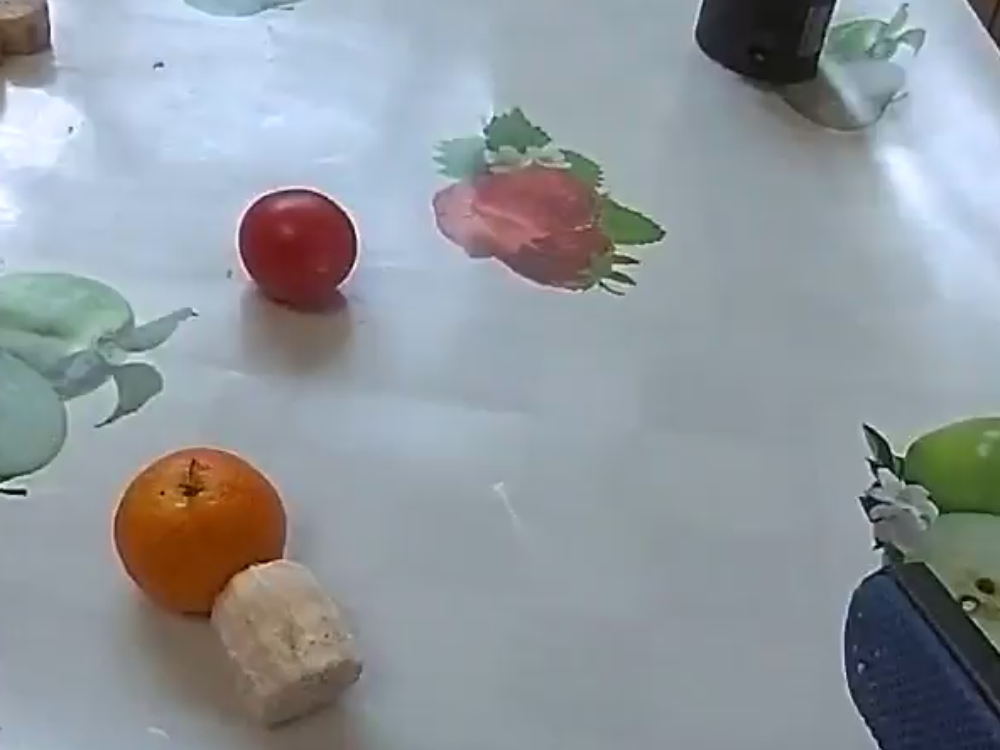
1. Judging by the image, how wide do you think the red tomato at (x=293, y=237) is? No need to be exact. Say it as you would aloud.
Three centimetres
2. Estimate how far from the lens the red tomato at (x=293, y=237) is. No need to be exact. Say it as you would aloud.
Twenty-eight centimetres
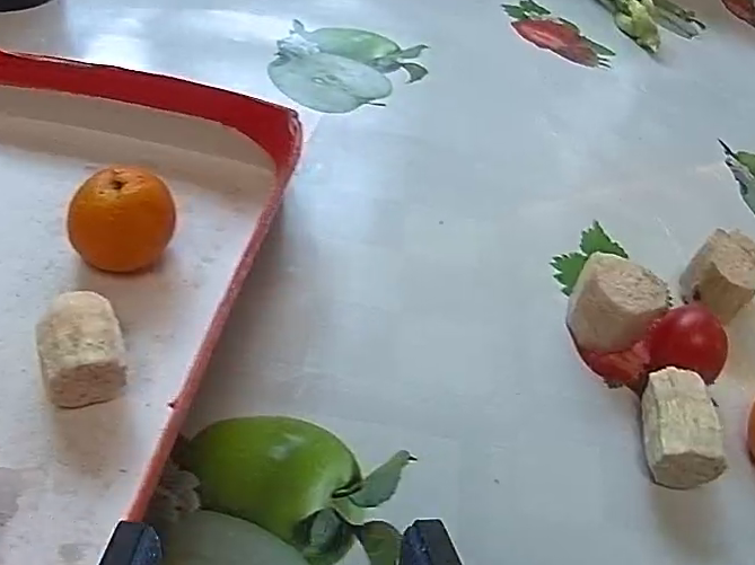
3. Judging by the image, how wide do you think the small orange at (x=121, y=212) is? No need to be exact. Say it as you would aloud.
Three centimetres
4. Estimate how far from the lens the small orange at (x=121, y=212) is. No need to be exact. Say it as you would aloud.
Twenty-one centimetres
